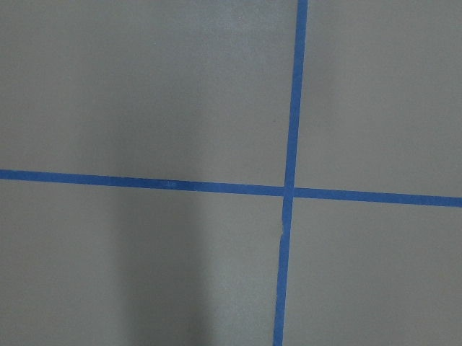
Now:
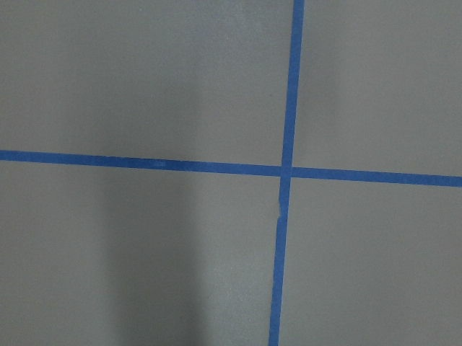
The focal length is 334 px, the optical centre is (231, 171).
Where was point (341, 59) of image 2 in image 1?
[339, 88]
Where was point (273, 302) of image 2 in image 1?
[277, 315]
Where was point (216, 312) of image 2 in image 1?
[222, 324]
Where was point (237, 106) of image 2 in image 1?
[243, 131]
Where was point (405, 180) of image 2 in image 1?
[400, 200]
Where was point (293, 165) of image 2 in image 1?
[295, 186]
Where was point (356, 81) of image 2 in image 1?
[354, 109]
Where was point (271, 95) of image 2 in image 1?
[274, 121]
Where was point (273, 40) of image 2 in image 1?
[276, 71]
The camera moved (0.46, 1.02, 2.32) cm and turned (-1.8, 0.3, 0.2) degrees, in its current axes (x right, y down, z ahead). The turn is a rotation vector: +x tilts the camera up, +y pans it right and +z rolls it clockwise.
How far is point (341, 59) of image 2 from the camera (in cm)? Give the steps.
Match in image 1: (339, 88)
Lens distortion: small
Corrected for the turn = (339, 88) rotated by (1.8, -0.3, -0.2) degrees = (338, 77)
Shift in y = 77 - 59 = 18 px
Pixels from centre = 77 - 171 = -94 px
Depth = (focal length * move down - pixels from centre * move ahead) / shift = (334 * 1.02 - (-94) * 2.32) / 18 = (340.68 - (-218.08)) / 18 = 558.76 / 18 = 31.0 cm
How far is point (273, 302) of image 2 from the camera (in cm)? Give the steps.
Match in image 1: (277, 315)
Lens distortion: small
Corrected for the turn = (277, 315) rotated by (1.8, -0.3, -0.2) degrees = (275, 302)
Shift in x = 275 - 273 = 2 px, too small to triangulate
Depth by eye ~ 33.0 cm
